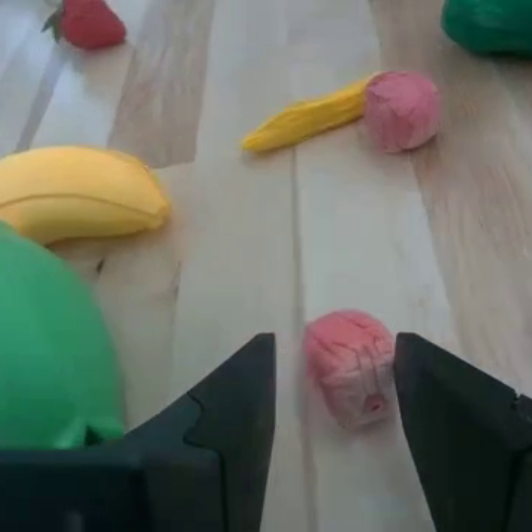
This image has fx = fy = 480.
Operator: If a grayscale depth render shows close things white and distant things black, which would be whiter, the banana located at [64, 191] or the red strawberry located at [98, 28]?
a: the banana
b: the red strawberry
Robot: a
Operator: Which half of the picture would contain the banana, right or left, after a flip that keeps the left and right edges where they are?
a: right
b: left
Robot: b
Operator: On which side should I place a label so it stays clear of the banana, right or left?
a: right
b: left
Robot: a
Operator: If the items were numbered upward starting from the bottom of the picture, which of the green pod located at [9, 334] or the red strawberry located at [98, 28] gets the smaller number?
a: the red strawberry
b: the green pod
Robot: b
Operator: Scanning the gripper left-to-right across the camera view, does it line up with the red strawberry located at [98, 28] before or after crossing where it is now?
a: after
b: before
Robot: b
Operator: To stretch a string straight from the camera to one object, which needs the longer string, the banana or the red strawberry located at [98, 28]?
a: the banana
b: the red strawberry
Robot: b
